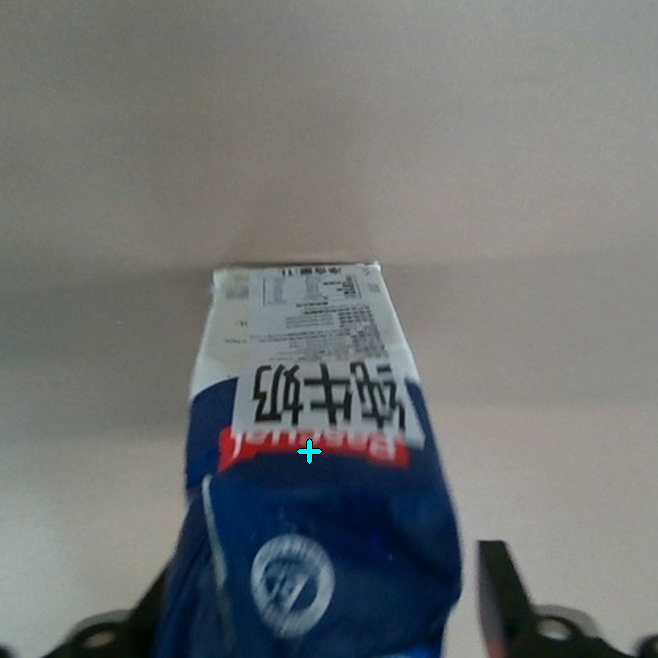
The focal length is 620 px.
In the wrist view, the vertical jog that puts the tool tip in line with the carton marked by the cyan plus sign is thirty-eight millimetres up.
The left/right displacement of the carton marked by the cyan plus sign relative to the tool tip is six millimetres to the left.
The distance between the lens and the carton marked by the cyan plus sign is one hundred thirty-six millimetres.
